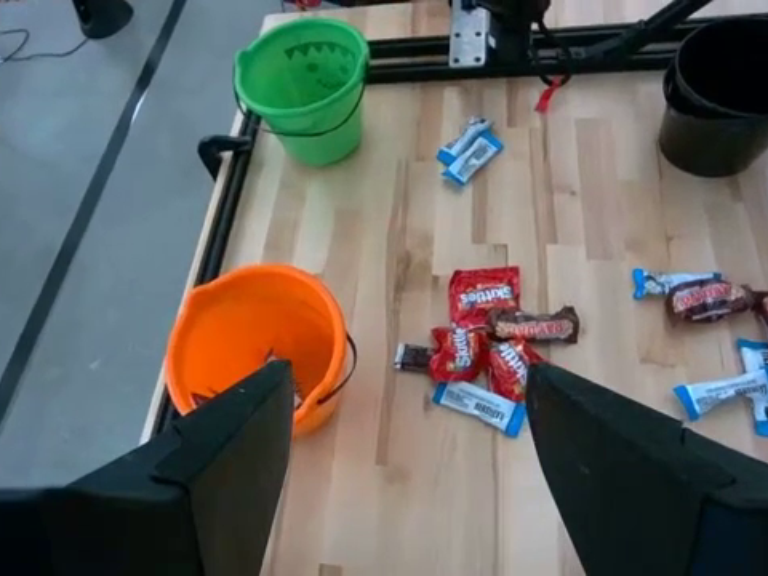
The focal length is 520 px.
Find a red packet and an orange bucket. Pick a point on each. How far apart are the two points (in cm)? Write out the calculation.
Red packet: at (482, 288), depth ≈ 59.0 cm
Orange bucket: at (261, 314), depth ≈ 54.7 cm
Offset in the image plane ≈ 24.4 cm
Depth offset = 59.0 - 54.7 = 4.3 cm
Total distance = √(offset in the image plane² + depth offset²) = √(24.4² + 4.3²) = 24.8 cm
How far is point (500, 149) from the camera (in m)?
0.679
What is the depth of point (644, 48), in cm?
70.4
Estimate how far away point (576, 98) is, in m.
0.705
